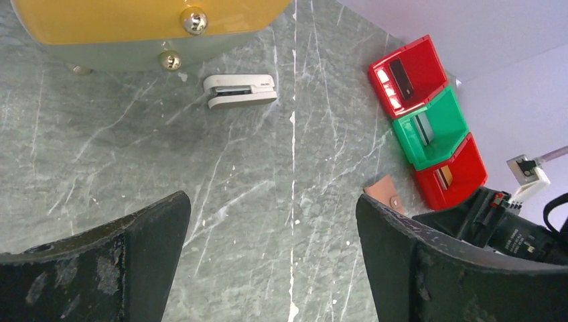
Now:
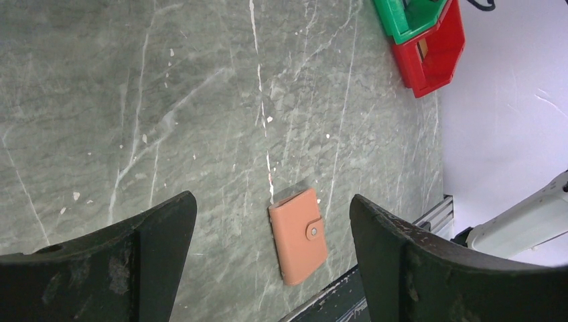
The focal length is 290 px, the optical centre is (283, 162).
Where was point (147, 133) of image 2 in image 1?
[206, 219]
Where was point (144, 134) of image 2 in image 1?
[204, 219]
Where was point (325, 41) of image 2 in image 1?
[351, 167]
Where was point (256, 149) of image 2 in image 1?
[283, 244]
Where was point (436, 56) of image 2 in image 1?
[460, 184]
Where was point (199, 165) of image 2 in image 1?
[237, 249]
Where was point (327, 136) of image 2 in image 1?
[347, 243]
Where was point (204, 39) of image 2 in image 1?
[257, 160]
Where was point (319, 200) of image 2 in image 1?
[335, 300]
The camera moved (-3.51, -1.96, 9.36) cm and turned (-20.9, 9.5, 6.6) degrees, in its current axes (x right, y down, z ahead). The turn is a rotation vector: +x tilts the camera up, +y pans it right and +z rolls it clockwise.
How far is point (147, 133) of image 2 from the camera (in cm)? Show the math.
In image 1: (206, 219)
Lens distortion: small
Corrected for the turn = (206, 219) rotated by (20.9, -9.5, -6.6) degrees = (154, 124)
Disparity in y = 124 - 133 = -9 px, too small to triangulate
Estimated depth ≈ 25.1 cm
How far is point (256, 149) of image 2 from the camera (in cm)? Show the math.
In image 1: (283, 244)
Lens distortion: small
Corrected for the turn = (283, 244) rotated by (20.9, -9.5, -6.6) degrees = (238, 139)
Disparity in x = 238 - 256 = -18 px
Pixels from centre = 238 - 283 = -45 px
Depth = (focal length × move right - pixels from centre × move ahead) / disparity = (290 × (-3.51) - (-45) × 9.36) / (-18) = (-1017.9 - (-421.2)) / (-18) = -596.7 / (-18) = 33.2 cm
